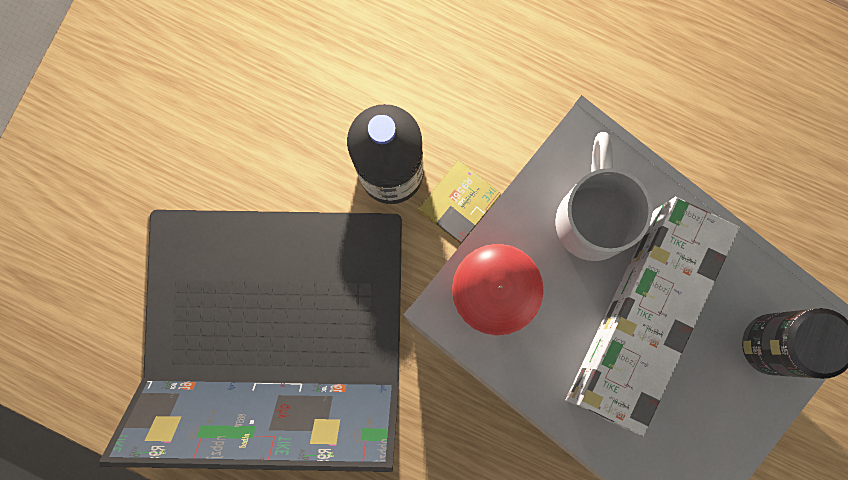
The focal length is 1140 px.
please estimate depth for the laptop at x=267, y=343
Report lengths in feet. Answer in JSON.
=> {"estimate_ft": 5.0}
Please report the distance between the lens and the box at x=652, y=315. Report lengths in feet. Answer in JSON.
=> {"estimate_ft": 3.0}
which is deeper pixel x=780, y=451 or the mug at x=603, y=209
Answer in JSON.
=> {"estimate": "pixel x=780, y=451"}
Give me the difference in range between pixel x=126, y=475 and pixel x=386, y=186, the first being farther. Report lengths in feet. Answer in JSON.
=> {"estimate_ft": 1.5}
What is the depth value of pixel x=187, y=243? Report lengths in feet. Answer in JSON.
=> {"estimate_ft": 5.1}
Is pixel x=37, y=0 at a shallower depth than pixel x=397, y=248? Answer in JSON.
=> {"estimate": false}
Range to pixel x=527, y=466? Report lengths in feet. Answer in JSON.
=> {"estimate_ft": 5.0}
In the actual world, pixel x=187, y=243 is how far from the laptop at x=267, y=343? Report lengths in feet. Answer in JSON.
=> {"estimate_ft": 0.6}
